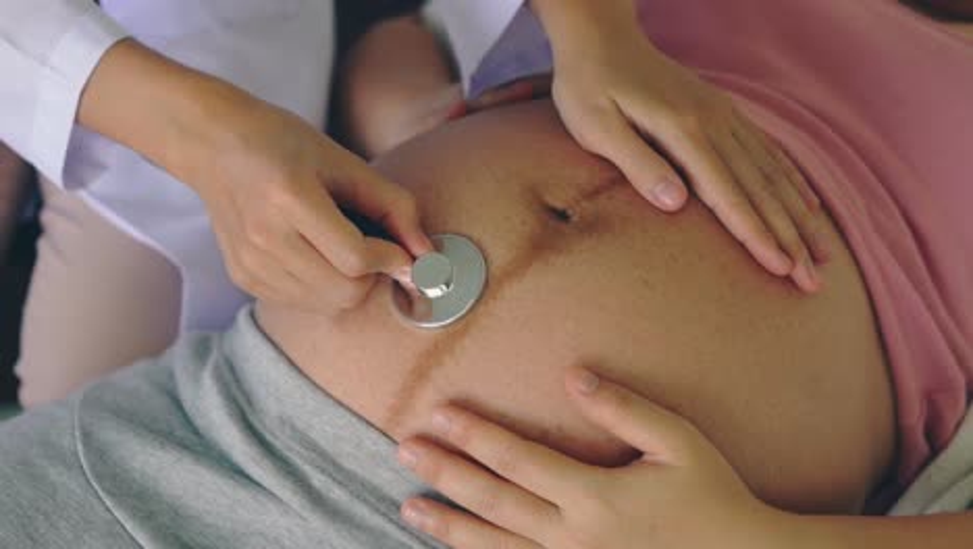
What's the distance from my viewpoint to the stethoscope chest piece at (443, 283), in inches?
It's 24 inches away.
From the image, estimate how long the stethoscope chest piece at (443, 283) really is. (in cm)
I'd say 4 centimeters.
